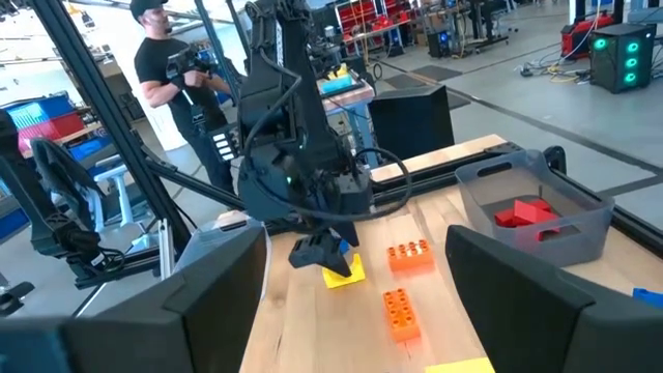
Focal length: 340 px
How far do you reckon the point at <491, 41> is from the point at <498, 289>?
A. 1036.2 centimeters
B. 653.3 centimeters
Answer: B. 653.3 centimeters
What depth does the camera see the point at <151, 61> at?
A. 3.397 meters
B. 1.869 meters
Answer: B. 1.869 meters
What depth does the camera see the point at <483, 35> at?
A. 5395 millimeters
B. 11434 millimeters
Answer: A. 5395 millimeters
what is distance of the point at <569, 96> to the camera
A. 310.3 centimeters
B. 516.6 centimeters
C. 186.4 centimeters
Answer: A. 310.3 centimeters
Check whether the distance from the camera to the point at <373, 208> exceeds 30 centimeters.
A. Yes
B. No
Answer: A. Yes
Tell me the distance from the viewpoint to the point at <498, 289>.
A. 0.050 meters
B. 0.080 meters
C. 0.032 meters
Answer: B. 0.080 meters
